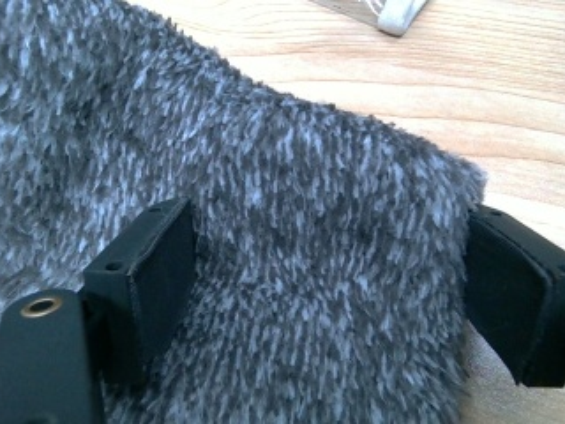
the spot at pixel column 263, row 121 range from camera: 98 millimetres
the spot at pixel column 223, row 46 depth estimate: 156 millimetres
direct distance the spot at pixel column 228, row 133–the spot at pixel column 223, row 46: 74 millimetres
